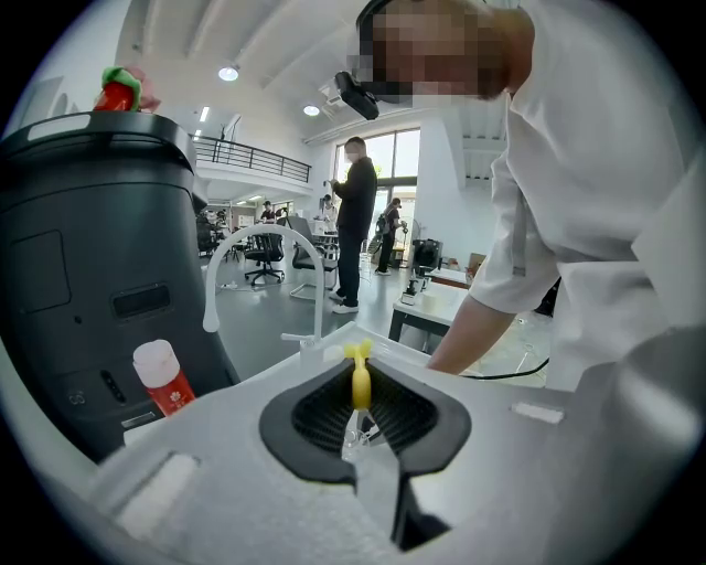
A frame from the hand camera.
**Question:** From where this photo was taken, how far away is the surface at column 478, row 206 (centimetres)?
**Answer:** 331.8 centimetres.

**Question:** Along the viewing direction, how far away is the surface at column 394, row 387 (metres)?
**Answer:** 0.073 metres.

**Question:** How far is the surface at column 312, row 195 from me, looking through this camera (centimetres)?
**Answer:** 604.5 centimetres.

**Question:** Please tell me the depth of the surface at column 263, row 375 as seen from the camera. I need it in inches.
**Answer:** 12.9 inches.

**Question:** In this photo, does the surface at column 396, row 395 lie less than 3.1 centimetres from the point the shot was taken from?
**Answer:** Nope.

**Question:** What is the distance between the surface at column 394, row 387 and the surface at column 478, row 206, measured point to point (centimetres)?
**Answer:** 471.8 centimetres.

